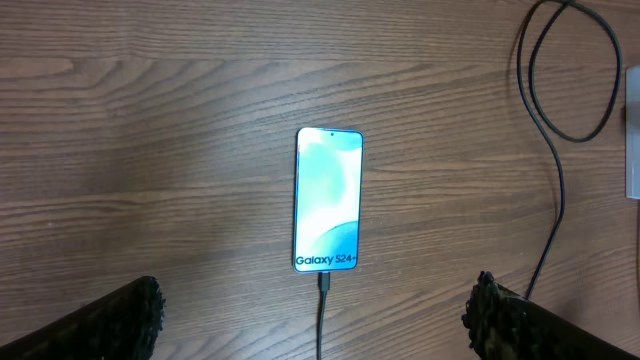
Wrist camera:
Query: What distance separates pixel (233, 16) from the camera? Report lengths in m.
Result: Maybe 0.324 meters.
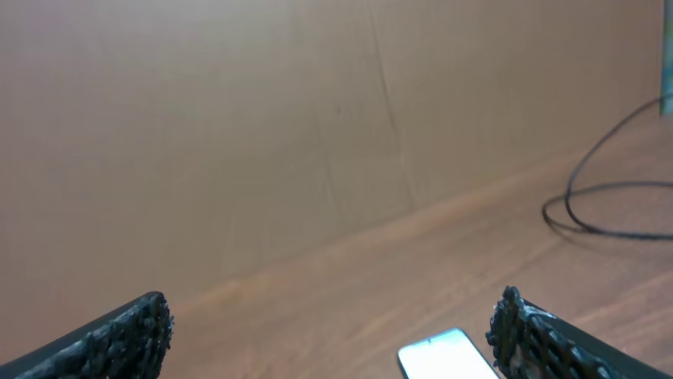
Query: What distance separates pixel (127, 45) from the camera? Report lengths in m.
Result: Maybe 0.523 meters.
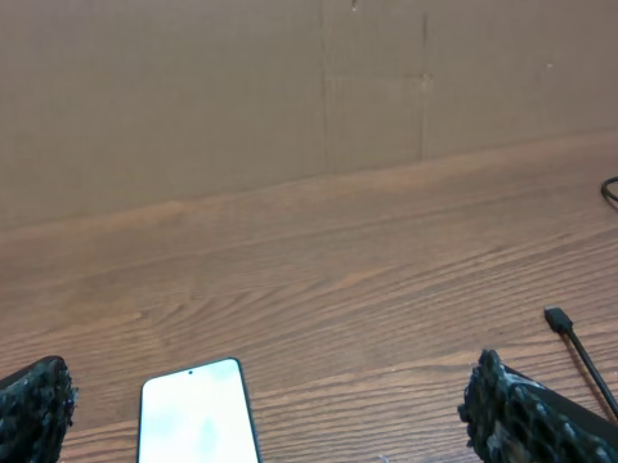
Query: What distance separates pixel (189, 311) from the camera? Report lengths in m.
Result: Maybe 0.382 meters.
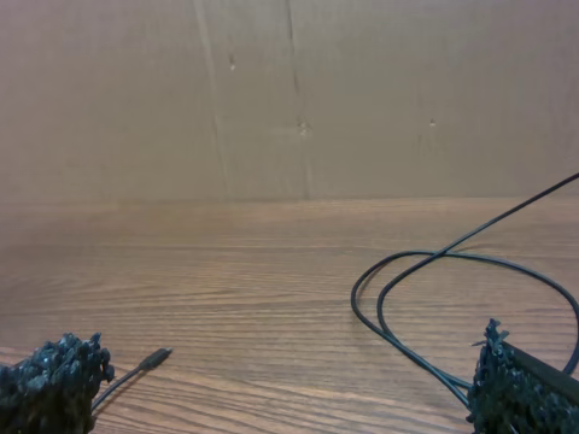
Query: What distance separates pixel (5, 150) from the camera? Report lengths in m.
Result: Maybe 0.799 meters.
